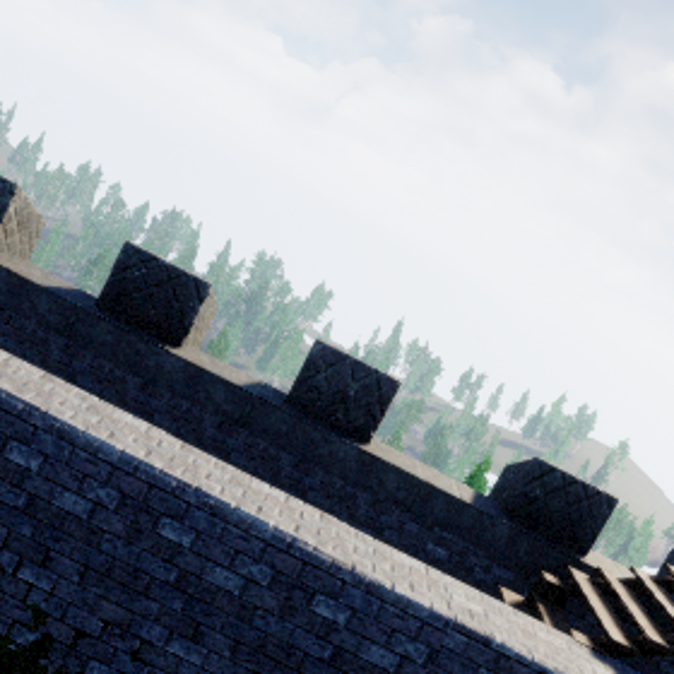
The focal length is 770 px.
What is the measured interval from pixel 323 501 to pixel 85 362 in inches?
151

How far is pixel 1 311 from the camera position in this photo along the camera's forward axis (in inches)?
424

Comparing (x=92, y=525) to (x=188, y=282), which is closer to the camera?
(x=92, y=525)

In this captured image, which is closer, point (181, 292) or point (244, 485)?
point (244, 485)

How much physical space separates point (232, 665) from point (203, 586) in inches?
30.6

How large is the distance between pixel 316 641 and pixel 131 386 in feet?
17.0

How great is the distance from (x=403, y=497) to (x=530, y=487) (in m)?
1.86

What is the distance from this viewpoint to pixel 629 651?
300 inches

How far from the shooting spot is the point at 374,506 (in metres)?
10.8

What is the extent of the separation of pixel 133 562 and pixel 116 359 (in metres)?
4.43

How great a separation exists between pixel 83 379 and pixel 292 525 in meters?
5.06

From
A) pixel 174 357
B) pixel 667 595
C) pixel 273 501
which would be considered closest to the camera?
pixel 273 501

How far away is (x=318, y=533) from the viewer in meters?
7.11

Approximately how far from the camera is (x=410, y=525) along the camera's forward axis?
10780 millimetres

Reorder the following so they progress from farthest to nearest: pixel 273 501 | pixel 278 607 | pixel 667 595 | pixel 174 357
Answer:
1. pixel 174 357
2. pixel 667 595
3. pixel 273 501
4. pixel 278 607

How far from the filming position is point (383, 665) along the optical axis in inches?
268

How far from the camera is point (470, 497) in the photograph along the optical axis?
1105 cm

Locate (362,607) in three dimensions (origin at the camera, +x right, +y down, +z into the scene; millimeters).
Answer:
(231, 2404, 6757)

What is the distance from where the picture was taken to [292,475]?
1078 centimetres

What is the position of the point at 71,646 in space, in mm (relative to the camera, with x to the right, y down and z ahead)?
(-2366, 2781, 6947)

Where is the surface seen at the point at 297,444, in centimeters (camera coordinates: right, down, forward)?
(-54, 152, 1073)

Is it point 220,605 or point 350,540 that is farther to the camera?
point 350,540

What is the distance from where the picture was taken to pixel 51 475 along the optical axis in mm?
6790
